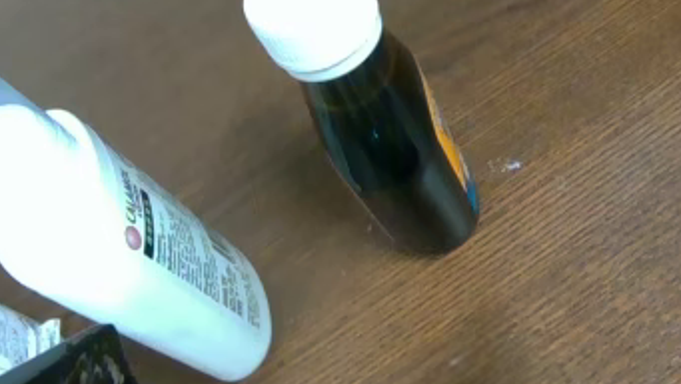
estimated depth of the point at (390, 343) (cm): 22.4
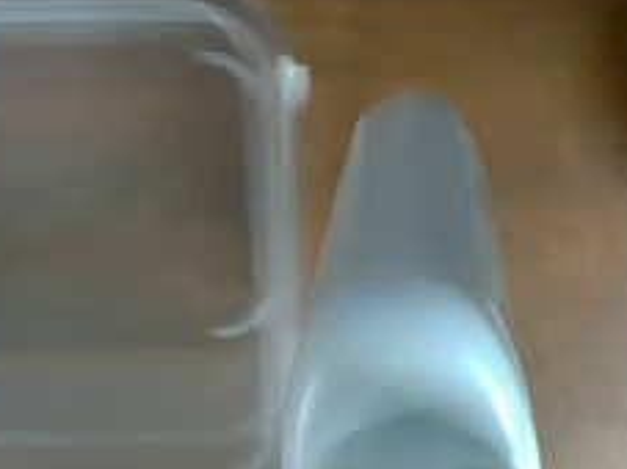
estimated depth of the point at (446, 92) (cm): 30.8
